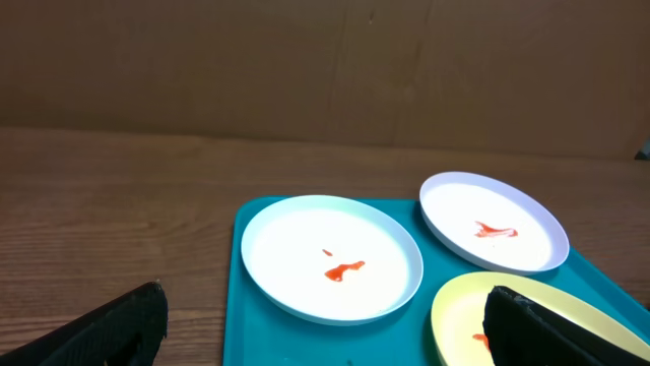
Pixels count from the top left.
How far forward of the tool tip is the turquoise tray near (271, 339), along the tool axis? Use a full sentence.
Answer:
The forward offset of the turquoise tray from the gripper's fingertips along the approach axis is 4.4 inches.
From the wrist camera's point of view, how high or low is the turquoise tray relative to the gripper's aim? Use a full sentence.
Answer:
Seen from the wrist camera, the turquoise tray sits off the gripper axis vertically, at 6.1 inches down.
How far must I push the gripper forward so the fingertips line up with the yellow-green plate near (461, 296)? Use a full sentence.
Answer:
The forward offset of the yellow-green plate from the gripper's fingertips along the approach axis is 6.5 inches.
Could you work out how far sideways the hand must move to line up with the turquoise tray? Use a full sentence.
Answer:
Measured left/right from the fingertips, the turquoise tray sits 1.7 inches to the left.
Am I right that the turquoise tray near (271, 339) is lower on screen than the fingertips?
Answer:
Yes.
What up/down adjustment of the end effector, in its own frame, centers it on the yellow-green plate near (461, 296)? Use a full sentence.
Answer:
The TCP, moving up or down in the gripper's own frame to center on the yellow-green plate near (461, 296), needs to go 6.4 inches down.
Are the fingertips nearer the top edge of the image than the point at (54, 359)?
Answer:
Yes.
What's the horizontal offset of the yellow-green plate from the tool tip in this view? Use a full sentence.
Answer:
The left/right gap between the gripper fingers and the yellow-green plate measures 5.1 inches to the right.
